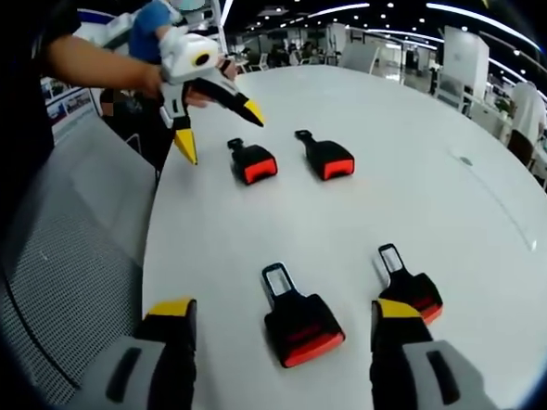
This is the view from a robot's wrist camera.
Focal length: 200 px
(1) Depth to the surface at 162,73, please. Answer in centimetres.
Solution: 20.1 centimetres
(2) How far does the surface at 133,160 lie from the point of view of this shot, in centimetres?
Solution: 29.2 centimetres
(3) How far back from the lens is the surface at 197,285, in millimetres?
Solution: 173 millimetres
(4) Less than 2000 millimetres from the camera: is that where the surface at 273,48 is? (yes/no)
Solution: no
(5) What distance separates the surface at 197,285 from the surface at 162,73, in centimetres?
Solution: 28.4 centimetres
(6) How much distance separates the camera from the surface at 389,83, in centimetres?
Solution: 78.0 centimetres
